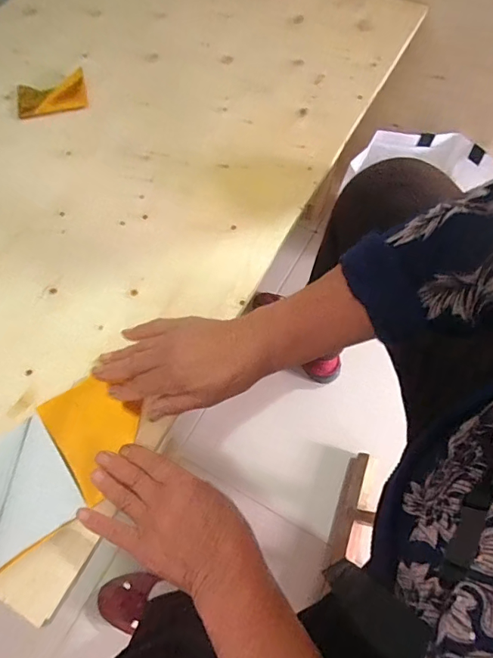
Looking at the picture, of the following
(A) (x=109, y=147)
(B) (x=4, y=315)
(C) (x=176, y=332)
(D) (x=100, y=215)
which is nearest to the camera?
(C) (x=176, y=332)

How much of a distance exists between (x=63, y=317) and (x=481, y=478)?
1.372 ft

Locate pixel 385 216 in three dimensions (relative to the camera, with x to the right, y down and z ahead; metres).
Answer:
(0.162, -0.131, 0.509)

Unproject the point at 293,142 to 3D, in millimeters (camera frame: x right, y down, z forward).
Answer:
(64, -255, 599)

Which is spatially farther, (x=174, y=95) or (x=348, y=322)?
(x=174, y=95)

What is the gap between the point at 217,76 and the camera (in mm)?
658

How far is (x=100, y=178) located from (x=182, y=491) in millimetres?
423

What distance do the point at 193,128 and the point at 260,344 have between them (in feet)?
1.29

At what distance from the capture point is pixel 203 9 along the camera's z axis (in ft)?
2.47

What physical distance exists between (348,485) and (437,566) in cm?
53.1

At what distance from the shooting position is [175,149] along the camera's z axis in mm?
588

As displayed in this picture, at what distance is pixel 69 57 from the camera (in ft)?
2.25

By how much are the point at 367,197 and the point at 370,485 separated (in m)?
0.50

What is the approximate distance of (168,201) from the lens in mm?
541

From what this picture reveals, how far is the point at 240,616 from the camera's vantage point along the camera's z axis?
279mm

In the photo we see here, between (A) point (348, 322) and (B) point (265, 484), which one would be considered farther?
(B) point (265, 484)

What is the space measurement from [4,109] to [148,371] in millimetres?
511

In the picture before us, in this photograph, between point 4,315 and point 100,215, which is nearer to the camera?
point 4,315

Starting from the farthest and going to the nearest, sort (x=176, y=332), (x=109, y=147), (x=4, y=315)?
1. (x=109, y=147)
2. (x=4, y=315)
3. (x=176, y=332)

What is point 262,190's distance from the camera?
1.839 ft

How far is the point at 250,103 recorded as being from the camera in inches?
24.43

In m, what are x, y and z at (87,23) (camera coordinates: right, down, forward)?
(-0.269, -0.515, 0.740)

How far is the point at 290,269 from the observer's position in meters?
1.04
